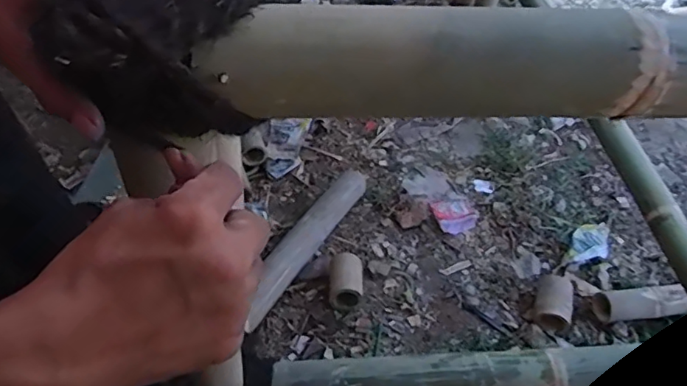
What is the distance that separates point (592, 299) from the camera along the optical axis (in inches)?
47.83

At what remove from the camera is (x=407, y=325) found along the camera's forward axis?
1140 mm

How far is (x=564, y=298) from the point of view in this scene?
1154 millimetres

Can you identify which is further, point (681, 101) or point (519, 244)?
point (519, 244)

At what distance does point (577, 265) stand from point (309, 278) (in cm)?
61.6

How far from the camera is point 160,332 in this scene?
0.24m

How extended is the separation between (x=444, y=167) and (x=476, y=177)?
86 mm

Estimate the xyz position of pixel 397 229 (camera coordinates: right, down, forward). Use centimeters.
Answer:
(12.8, 8.6, 129.4)

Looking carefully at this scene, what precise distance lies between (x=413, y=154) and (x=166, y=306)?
124.4cm

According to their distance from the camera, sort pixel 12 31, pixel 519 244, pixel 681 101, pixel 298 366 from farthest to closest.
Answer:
pixel 519 244, pixel 298 366, pixel 681 101, pixel 12 31

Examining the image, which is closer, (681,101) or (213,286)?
(213,286)

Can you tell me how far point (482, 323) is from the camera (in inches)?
46.08

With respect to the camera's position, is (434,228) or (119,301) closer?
(119,301)

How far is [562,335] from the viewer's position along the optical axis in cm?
113.4

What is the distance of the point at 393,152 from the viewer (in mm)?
1431

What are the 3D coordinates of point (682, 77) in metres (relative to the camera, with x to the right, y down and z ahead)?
(0.207, -0.070, 0.335)

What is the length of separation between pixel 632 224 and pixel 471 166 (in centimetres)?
41.2

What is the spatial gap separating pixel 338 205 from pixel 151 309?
39.78 inches

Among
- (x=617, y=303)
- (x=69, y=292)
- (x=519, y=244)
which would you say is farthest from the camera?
(x=519, y=244)

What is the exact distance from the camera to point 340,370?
777 millimetres

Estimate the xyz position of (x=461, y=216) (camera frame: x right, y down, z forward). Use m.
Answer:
(0.285, 0.056, 1.321)

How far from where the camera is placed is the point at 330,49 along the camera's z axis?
31.2 cm

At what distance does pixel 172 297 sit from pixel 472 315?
1033 millimetres
